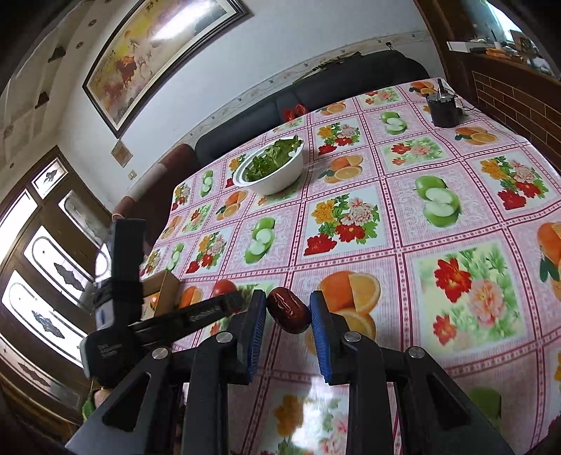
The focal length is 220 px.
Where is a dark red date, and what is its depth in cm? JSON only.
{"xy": [285, 307], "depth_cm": 12.0}
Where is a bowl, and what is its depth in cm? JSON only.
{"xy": [285, 176], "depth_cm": 34.6}
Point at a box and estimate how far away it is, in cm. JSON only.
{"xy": [164, 294], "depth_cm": 30.9}
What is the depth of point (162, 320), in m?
0.113
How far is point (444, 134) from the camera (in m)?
0.256
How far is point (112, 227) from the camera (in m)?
0.119
